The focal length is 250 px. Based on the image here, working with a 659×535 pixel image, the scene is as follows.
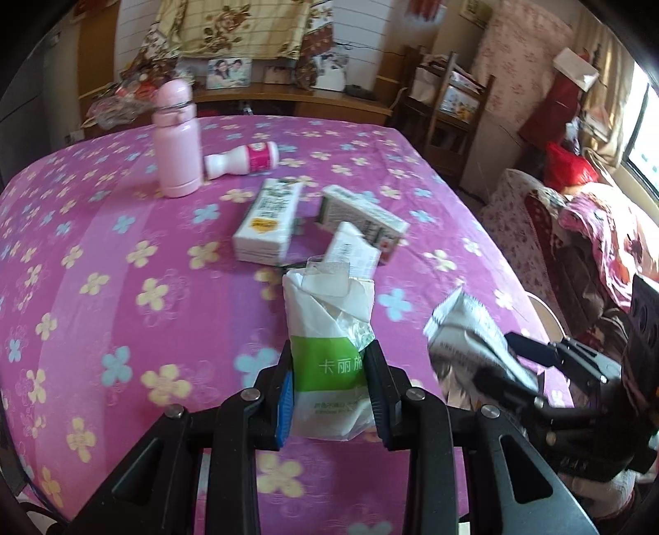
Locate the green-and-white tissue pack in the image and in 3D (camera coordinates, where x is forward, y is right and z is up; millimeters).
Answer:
(329,329), at (96, 0, -18)

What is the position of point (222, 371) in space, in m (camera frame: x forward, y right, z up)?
(0.181, -0.085, -0.071)

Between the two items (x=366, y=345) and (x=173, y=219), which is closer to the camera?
(x=366, y=345)

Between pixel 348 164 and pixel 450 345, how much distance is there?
40.7cm

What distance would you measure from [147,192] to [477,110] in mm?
1695

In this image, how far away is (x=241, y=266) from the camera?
249 millimetres

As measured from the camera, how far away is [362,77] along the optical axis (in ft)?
4.076

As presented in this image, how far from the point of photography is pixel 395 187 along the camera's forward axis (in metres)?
0.422

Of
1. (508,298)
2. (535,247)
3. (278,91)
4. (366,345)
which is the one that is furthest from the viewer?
(278,91)

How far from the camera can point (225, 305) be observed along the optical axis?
0.714ft

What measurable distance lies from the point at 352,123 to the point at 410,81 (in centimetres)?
109.0

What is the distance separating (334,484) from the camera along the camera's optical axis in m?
0.142

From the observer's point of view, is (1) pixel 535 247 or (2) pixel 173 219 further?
(1) pixel 535 247

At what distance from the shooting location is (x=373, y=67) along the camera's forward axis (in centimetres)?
118.1

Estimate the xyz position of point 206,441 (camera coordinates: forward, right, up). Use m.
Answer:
(0.061, -0.039, -0.050)

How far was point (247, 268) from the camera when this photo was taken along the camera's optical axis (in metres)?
0.248

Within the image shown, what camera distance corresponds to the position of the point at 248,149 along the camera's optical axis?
0.325m

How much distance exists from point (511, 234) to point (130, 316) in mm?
1123
